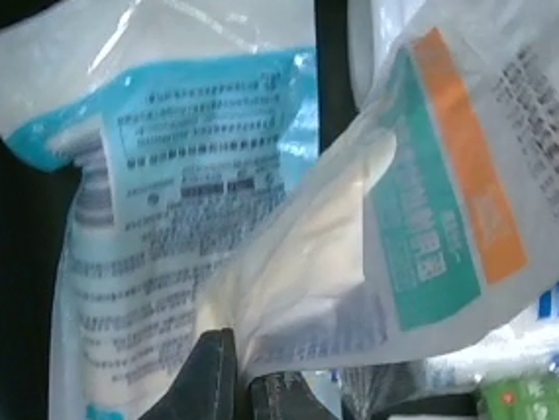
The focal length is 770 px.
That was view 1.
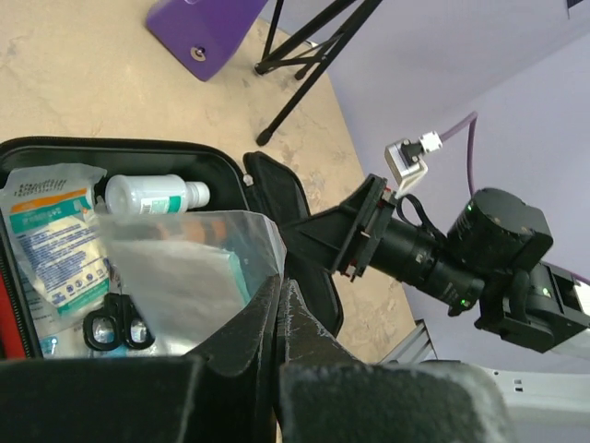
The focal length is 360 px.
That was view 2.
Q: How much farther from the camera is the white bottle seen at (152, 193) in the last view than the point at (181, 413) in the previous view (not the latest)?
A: 236 mm
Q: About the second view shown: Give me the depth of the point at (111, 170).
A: ~312 mm
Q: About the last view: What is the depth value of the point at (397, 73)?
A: ~813 mm
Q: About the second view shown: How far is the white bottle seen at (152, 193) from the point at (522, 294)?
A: ~347 mm
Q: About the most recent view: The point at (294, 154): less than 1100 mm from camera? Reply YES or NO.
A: YES
